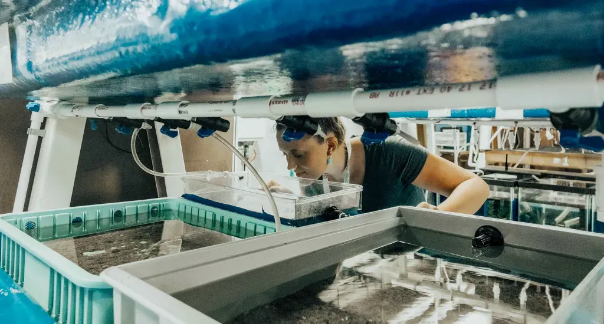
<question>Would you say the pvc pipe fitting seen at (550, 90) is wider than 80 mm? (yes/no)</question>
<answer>no</answer>
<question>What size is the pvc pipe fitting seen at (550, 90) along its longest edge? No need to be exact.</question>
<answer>110 mm</answer>
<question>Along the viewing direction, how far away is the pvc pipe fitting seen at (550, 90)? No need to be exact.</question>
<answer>510 mm</answer>
